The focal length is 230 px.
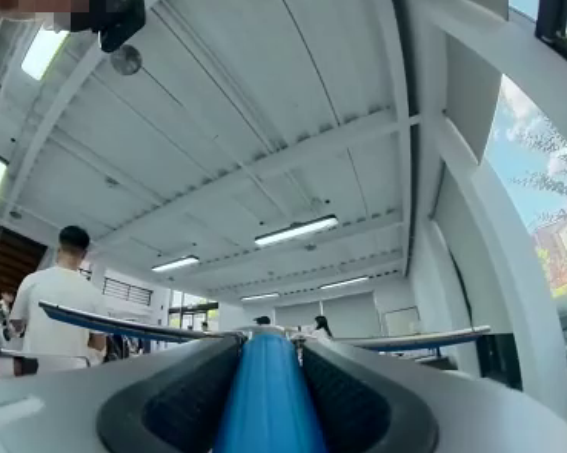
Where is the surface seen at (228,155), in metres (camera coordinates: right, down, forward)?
(-0.552, -0.713, 2.238)

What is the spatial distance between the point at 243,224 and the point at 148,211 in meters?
1.361

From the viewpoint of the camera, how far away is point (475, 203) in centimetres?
126.7

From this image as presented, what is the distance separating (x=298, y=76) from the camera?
1.591 metres

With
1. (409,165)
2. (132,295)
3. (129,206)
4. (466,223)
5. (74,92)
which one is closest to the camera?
(74,92)

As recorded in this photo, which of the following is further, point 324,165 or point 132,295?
point 132,295

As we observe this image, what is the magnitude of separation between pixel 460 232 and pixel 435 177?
2.103 feet

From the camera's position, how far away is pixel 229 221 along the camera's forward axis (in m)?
3.255

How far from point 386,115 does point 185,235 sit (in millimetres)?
3167

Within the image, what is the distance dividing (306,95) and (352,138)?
0.545m

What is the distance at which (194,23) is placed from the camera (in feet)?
3.806

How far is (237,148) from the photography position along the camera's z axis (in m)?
2.183

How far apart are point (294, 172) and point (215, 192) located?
35.03 inches

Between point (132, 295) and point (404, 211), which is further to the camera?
point (132, 295)

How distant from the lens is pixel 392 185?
2.850m

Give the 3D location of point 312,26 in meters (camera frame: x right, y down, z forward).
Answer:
(0.209, -1.335, 1.269)

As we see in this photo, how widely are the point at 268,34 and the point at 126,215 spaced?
292.3cm

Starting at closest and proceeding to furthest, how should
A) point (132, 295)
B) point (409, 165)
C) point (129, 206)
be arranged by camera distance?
point (409, 165), point (129, 206), point (132, 295)

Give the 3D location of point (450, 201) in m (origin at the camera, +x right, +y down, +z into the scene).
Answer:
(1.775, -0.258, 2.174)

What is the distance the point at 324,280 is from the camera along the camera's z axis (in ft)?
14.334

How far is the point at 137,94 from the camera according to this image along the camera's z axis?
1.513 m

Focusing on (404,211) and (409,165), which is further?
(404,211)

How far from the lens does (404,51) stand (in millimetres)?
1339
